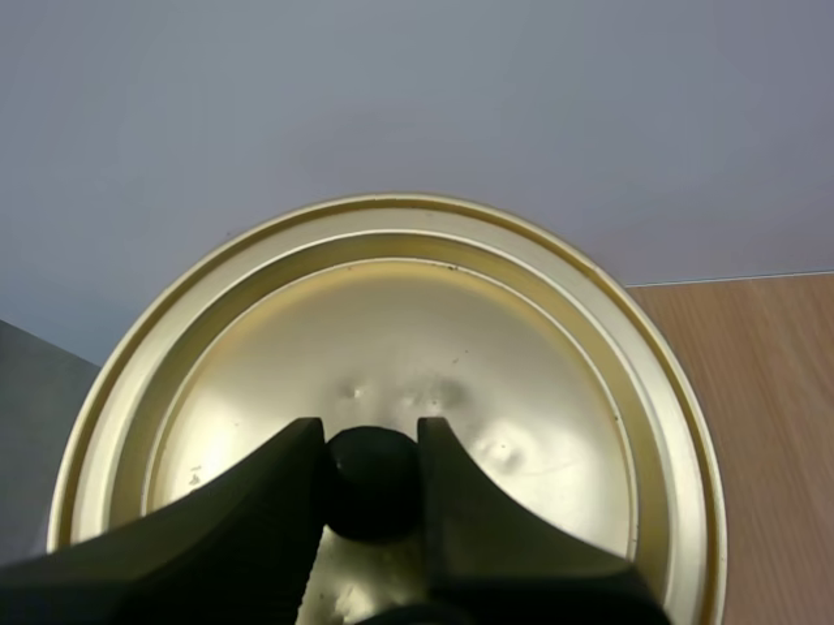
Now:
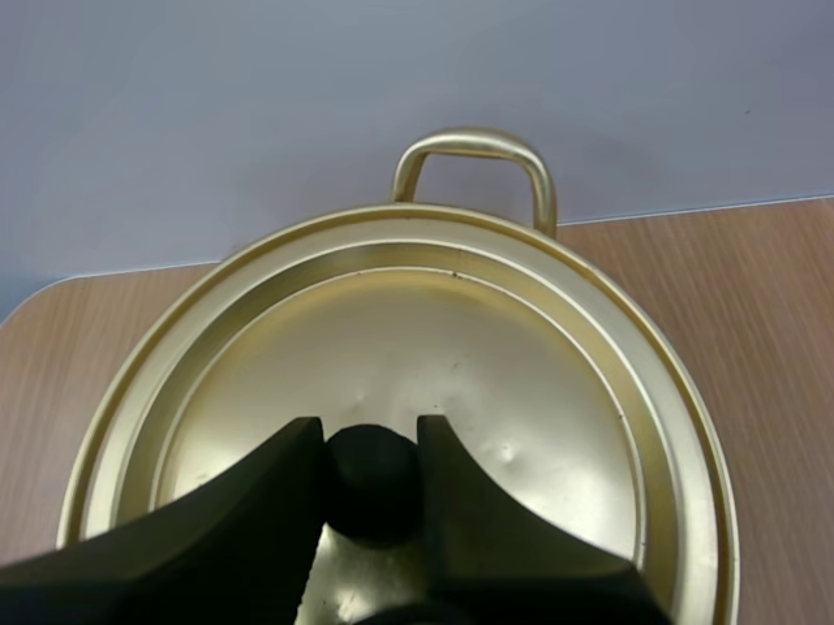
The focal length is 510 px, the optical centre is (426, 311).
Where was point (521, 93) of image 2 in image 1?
[529, 209]
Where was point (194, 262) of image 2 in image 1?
hidden
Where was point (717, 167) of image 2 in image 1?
[667, 256]
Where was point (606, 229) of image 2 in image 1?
hidden
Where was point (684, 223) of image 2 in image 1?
[648, 293]
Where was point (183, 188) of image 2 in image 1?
hidden
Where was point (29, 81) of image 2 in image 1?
[223, 196]
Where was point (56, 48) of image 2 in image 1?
[247, 180]
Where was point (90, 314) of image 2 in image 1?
hidden
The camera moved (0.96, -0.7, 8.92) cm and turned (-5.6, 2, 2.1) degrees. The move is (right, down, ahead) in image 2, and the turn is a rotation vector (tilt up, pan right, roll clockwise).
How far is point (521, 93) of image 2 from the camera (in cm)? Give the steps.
In image 1: (529, 209)
Lens distortion: small
Corrected for the turn = (529, 209) rotated by (5.6, -2, -2.1) degrees = (508, 153)
Disparity in y = 153 − 93 = 60 px
Pixels from centre = 153 − 311 = -158 px
Depth = (focal length × move down − pixels from centre × move ahead) ÷ disparity = (510 × (-0.7) − (-158) × 8.92) ÷ 60 = (-357 − (-1409.36)) ÷ 60 = 1052.36 ÷ 60 = 17.5 cm
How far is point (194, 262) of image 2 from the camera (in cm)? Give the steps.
In image 1: hidden, so can't triangulate
Depth ≈ 26.9 cm
